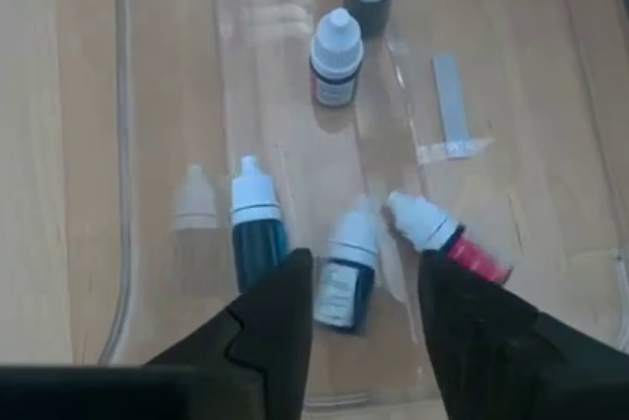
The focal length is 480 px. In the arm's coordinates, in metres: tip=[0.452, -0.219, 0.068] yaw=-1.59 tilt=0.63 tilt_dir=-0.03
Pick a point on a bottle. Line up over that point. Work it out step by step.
Bottle: at (426, 224)
Where the gripper would land: (347, 300)
Gap right in the image ≈ 0.028 m
Gap up in the image ≈ 0.026 m
Image right, in the arm's axes = (cos(yaw), sin(yaw)) = (cos(-1.59), sin(-1.59)) = (-0.019, -1.000)
Image up, in the arm's axes = (-sin(yaw), cos(yaw)) = (1.000, -0.019)
Move = gap right × image right + gap up × image up = 0.028 × (-0.019, -1.000) + 0.026 × (1.000, -0.019) = (0.025, -0.028) m
Goal = tip + move = (0.452, -0.219) + (0.025, -0.028) = (0.477, -0.247) m
Distance to move = √(0.025² + (-0.028)²) = 0.038 m
Lined up already (within 0.02 m)? 0.038 ≥ 0.02, so no
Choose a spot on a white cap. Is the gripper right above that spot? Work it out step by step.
White cap: at (255, 205)
Where the gripper would land: (347, 300)
Gap right in the image ≈ -0.031 m
Gap up in the image ≈ 0.030 m
Image right, in the arm's axes = (cos(yaw), sin(yaw)) = (cos(-1.59), sin(-1.59)) = (-0.019, -1.000)
Image up, in the arm's axes = (-sin(yaw), cos(yaw)) = (1.000, -0.019)
Move = gap right × image right + gap up × image up = -0.031 × (-0.019, -1.000) + 0.030 × (1.000, -0.019) = (0.031, 0.030) m
Goal = tip + move = (0.452, -0.219) + (0.031, 0.030) = (0.483, -0.189) m
Distance to move = √(0.031² + 0.030²) = 0.043 m
Lined up (within 0.02 m)? 0.043 ≥ 0.02, so no
